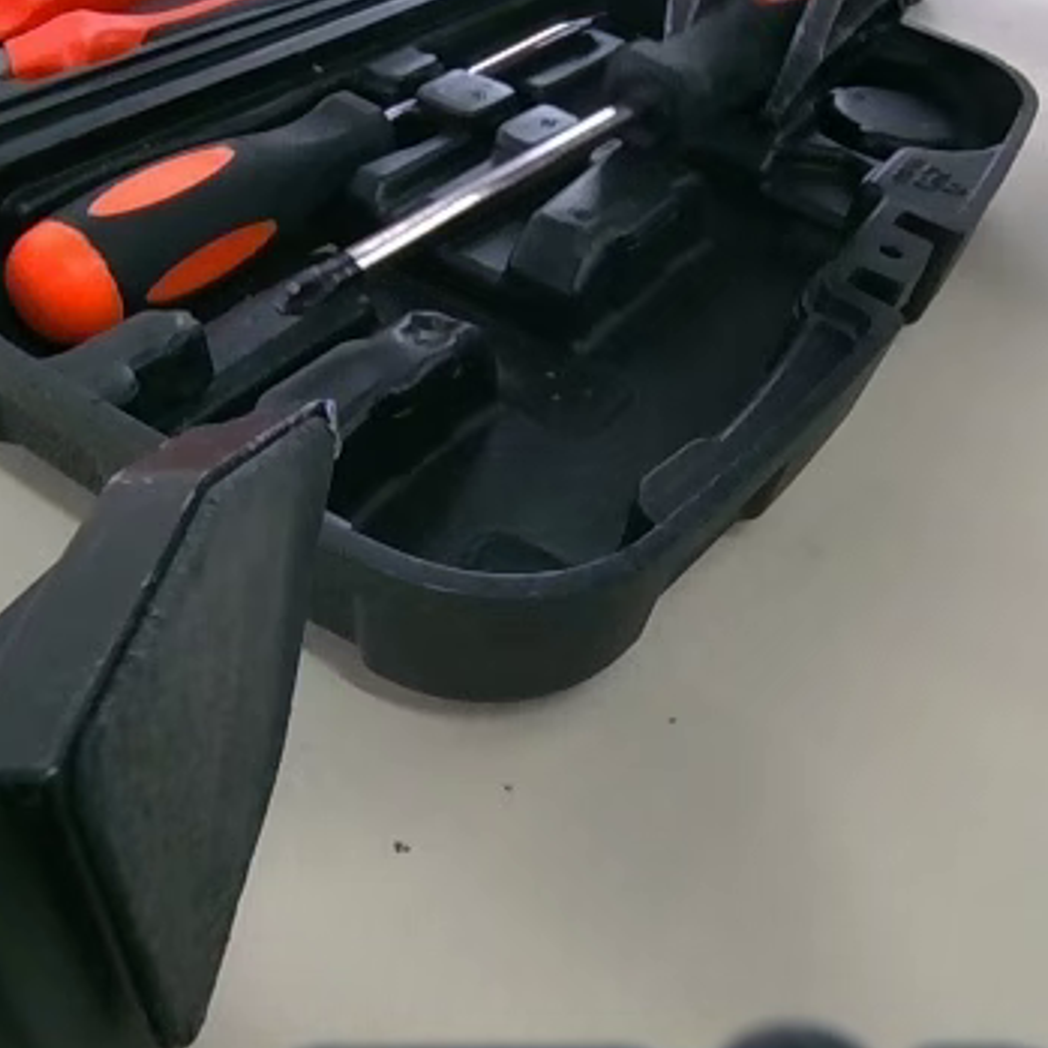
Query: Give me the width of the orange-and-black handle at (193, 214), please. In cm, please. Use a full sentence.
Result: The orange-and-black handle at (193, 214) measures 2.2 centimetres across.
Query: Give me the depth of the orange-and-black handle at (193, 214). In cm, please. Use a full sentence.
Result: The distance from the camera to the orange-and-black handle at (193, 214) is 19.7 centimetres.
